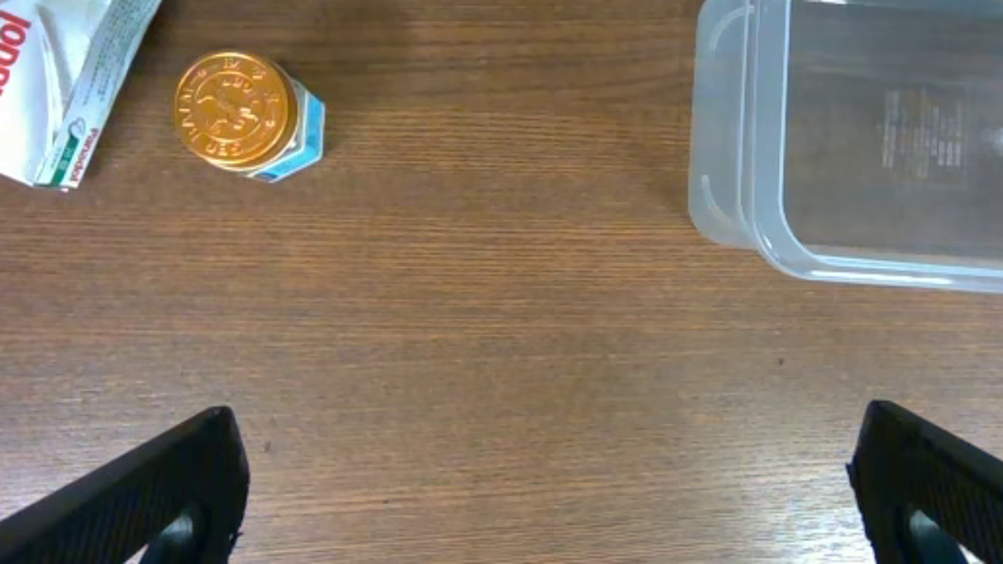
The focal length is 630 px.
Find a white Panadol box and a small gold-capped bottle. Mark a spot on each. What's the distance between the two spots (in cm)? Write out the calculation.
White Panadol box: at (49, 30), depth: about 22.5 cm
Small gold-capped bottle: at (240, 117), depth: about 21.1 cm
Gap across the image: about 8.3 cm
Depth gap = 22.5 - 21.1 = 1.4 cm
Distance = sqrt(gap across the image^2 + depth gap^2) = sqrt(8.3^2 + 1.4^2) = 8.4 cm
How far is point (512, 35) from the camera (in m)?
0.27
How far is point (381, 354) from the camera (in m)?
0.26
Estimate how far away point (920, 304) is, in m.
0.29
